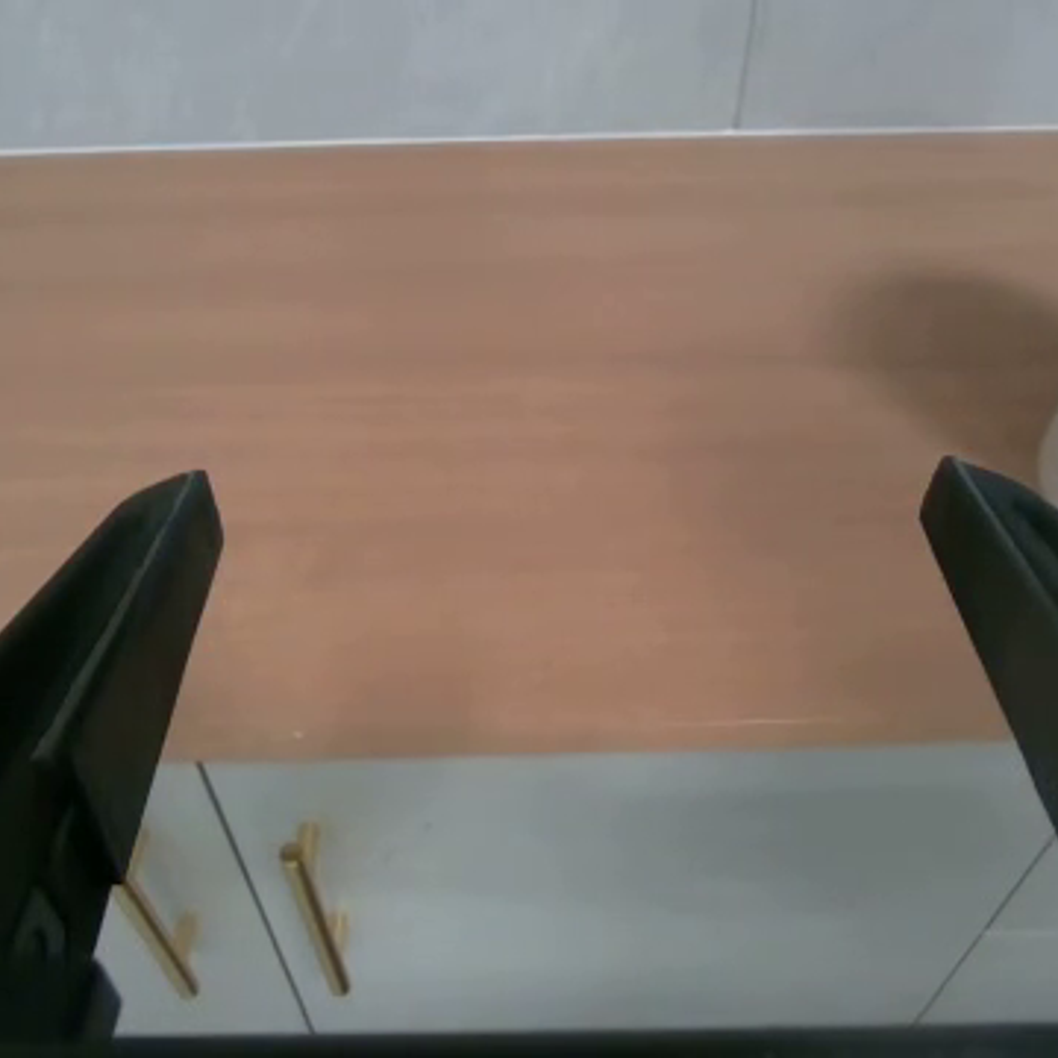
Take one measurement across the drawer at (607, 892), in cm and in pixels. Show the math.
Physical size ≈ 37.3 cm
Edges: (263, 900), (1015, 883)
Apparent size = √((1015 − 263)² + (900 − 883)²) = 752 px
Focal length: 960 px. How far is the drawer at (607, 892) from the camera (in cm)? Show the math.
Depth = focal length × physical size ÷ apparent size = 960 × 37.3 ÷ 752 = 47.6 cm
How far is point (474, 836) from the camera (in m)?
0.41
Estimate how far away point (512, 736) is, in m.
0.35
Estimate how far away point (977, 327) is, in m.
0.56
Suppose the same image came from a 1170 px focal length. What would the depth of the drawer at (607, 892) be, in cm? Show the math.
Depth = focal length × physical size ÷ apparent size = 1170 × 37.3 ÷ 752 = 58.0 cm
